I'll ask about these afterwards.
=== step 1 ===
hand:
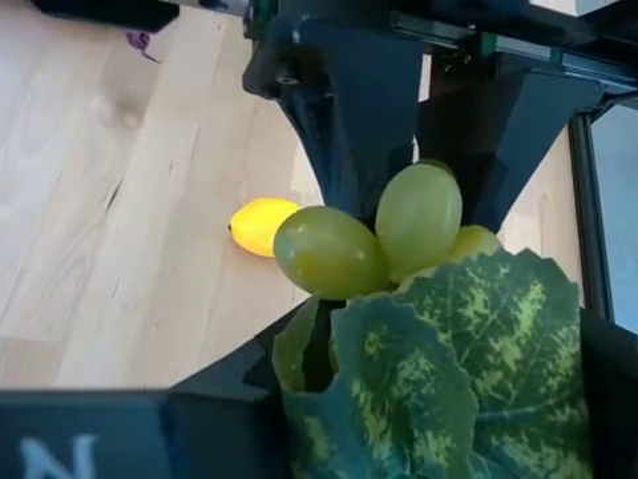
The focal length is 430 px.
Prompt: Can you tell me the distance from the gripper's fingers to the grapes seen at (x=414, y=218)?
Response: Approx. 2.9 centimetres

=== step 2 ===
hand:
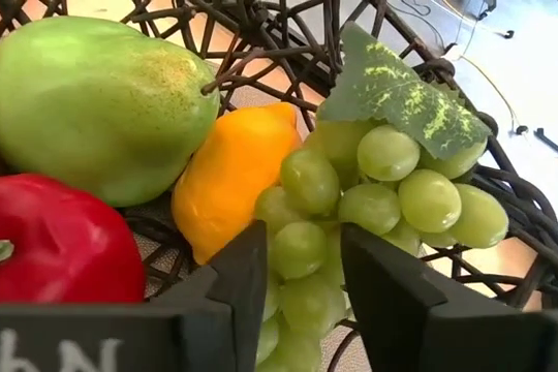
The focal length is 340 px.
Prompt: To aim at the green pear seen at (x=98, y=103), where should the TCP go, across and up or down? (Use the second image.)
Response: Left: 6.6 centimetres; up: 4.3 centimetres

